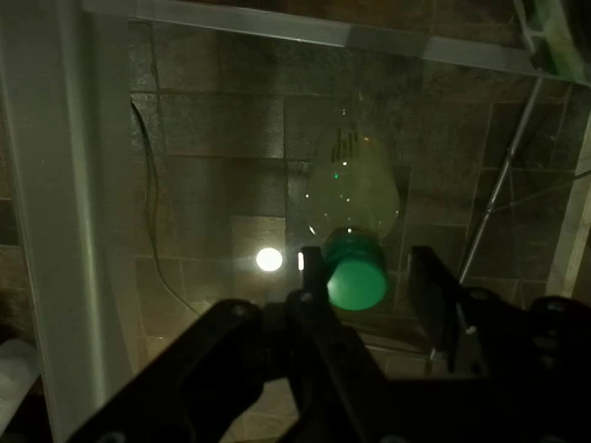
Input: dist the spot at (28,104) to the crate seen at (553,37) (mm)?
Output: Around 345 millimeters
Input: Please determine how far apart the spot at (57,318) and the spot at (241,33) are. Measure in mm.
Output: Around 317 millimeters
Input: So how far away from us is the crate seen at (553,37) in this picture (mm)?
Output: Around 229 millimeters
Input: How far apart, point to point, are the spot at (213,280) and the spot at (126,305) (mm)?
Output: Around 94 millimeters
